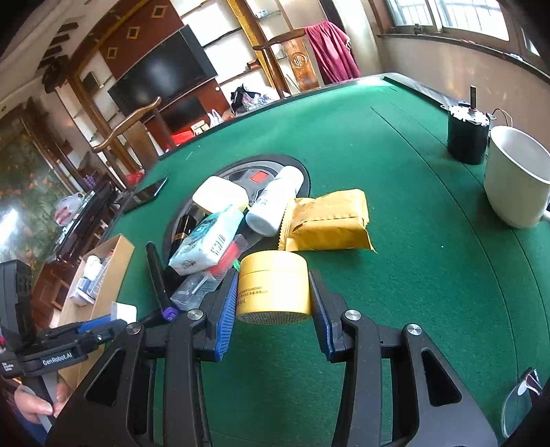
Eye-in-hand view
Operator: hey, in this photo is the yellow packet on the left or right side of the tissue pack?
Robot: right
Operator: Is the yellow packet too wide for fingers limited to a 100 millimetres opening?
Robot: no
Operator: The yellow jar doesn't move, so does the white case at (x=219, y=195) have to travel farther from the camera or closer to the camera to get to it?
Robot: closer
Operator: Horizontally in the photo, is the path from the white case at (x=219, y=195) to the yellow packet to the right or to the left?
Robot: right
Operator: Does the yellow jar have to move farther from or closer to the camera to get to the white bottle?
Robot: farther
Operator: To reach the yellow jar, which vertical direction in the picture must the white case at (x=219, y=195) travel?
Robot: down
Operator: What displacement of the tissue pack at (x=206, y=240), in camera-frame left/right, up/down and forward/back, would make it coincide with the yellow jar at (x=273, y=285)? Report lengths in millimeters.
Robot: 53 millimetres right, then 15 millimetres down, then 69 millimetres back
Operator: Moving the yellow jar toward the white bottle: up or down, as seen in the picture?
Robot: up
